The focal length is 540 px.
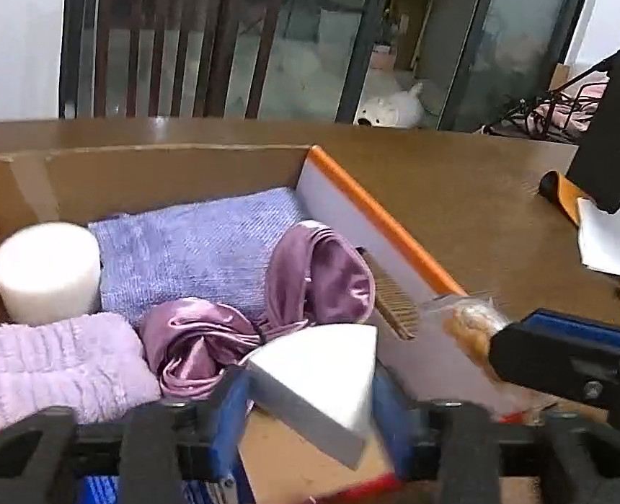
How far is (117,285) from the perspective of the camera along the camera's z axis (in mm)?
258

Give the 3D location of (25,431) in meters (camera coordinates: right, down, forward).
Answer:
(-0.052, 0.033, 0.085)

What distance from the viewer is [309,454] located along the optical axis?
23.2cm

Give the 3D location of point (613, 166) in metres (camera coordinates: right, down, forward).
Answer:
(0.351, -0.098, 0.547)

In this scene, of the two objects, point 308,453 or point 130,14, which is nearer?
point 308,453

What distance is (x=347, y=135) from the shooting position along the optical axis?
56.9cm

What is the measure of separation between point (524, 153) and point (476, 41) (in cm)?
186.1

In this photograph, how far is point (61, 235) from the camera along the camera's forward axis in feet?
0.886

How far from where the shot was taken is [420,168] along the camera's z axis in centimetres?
53.7

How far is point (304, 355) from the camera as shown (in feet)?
0.474

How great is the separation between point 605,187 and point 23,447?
2.057 ft

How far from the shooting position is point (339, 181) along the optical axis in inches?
12.60

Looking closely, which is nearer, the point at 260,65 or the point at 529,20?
the point at 260,65

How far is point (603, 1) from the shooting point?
2.170m

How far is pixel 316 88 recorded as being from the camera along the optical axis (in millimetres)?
2200

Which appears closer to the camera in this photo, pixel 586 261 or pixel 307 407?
pixel 307 407

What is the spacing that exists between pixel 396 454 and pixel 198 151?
0.252 meters

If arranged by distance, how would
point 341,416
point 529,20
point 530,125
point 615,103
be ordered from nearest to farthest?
point 341,416
point 615,103
point 530,125
point 529,20

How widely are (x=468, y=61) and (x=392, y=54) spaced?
0.904 m

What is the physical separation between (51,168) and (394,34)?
10.576 feet

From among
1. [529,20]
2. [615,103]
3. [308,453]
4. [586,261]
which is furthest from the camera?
[529,20]

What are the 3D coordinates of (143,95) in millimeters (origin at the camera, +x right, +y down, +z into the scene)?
(-383, -360, 1167)

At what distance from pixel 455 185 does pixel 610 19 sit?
241.8cm
